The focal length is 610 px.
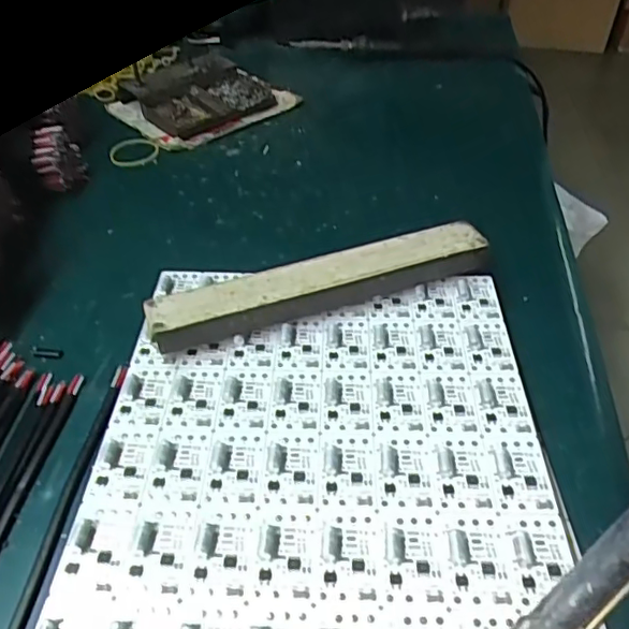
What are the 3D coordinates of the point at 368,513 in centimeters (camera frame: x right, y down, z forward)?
(2.3, 8.5, 26.1)

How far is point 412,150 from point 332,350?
0.405 metres

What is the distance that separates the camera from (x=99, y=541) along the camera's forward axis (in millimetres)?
251

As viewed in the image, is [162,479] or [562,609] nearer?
[562,609]

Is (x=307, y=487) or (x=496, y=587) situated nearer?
(x=496, y=587)

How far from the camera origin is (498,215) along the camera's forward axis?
2.648ft

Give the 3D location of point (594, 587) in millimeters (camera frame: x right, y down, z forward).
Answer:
(87, 85, 189)

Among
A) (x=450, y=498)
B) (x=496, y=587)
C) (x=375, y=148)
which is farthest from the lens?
(x=375, y=148)

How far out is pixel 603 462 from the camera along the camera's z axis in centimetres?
29.5

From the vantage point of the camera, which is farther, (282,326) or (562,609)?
(282,326)

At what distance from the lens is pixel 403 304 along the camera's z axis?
35.9cm

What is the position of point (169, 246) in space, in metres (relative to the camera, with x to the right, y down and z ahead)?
(-0.103, -0.048, 0.433)

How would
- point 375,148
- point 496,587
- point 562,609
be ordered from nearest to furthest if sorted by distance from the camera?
point 562,609
point 496,587
point 375,148

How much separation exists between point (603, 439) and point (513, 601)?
0.111 m

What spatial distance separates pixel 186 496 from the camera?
10.55 inches

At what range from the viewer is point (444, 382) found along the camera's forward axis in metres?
0.316

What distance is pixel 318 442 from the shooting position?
0.947 feet

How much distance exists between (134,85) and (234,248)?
25.1 cm

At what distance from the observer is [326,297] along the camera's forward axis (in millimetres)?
344

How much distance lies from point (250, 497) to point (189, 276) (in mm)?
162

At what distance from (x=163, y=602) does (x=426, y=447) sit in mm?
131

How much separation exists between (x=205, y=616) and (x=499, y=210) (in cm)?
69.0

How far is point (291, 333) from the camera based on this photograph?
337 mm
